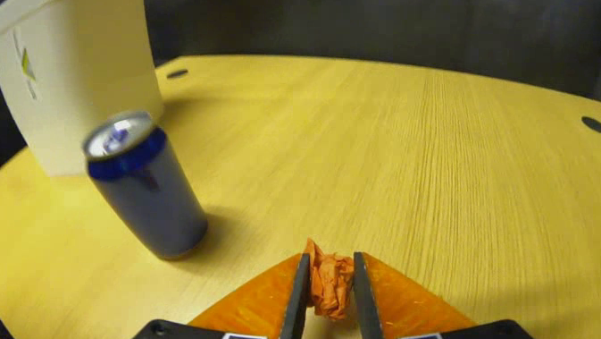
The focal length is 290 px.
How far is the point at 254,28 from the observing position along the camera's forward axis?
599 mm

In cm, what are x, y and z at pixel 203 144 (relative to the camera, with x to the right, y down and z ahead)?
(-11.6, -3.4, 33.7)

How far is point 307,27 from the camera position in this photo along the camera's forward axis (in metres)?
0.558

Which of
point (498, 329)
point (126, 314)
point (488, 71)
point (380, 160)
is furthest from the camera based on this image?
point (488, 71)

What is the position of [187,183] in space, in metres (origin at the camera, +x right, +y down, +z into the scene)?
(-0.082, 0.011, 0.202)

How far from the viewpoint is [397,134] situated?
0.321 metres

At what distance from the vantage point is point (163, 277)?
0.629 ft

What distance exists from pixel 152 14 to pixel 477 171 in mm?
832

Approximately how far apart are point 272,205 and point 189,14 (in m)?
0.666

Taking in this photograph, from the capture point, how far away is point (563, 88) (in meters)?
0.412

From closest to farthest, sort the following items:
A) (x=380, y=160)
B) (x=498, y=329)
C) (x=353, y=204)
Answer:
(x=498, y=329) → (x=353, y=204) → (x=380, y=160)

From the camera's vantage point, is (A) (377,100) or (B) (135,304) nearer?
(B) (135,304)

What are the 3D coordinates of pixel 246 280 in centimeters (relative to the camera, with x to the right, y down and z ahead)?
(-3.8, 8.6, 18.8)

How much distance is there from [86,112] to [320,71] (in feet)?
1.330

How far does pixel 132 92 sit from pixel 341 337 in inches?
14.78

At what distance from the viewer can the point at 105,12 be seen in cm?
22.4

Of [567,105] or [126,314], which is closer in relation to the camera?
[126,314]

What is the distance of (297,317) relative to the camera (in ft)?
0.312

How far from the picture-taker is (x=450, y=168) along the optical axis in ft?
0.861

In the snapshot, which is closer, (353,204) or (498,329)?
(498,329)

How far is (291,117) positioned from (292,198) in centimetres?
15.9

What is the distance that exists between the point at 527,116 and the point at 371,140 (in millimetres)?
267

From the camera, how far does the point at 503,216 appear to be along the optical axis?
20.4 cm
